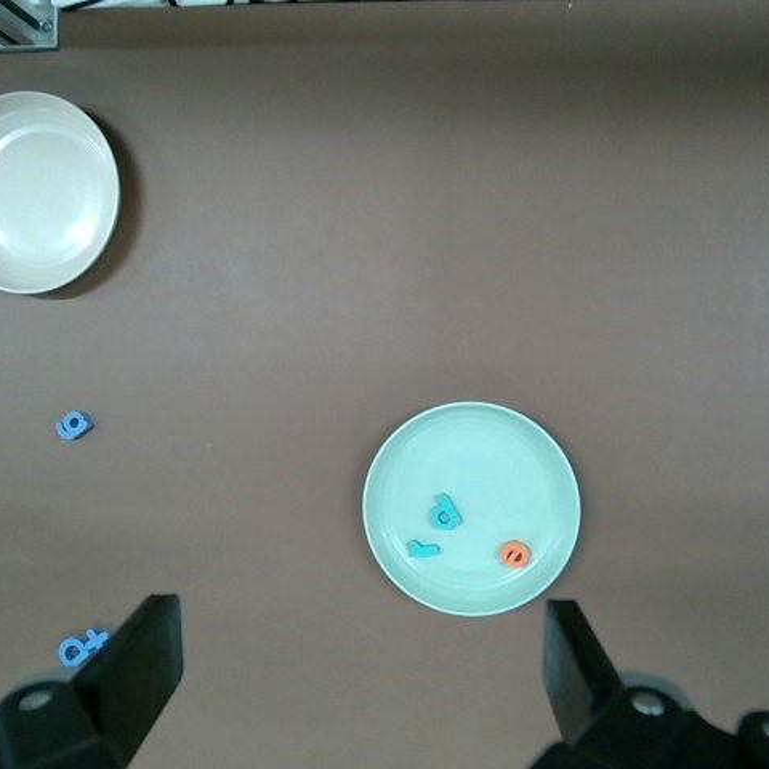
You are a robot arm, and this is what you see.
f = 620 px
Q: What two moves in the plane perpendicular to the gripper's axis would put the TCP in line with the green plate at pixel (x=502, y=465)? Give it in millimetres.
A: 102 millimetres to the right; 62 millimetres down
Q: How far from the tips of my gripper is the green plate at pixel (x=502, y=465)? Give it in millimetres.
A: 430 millimetres
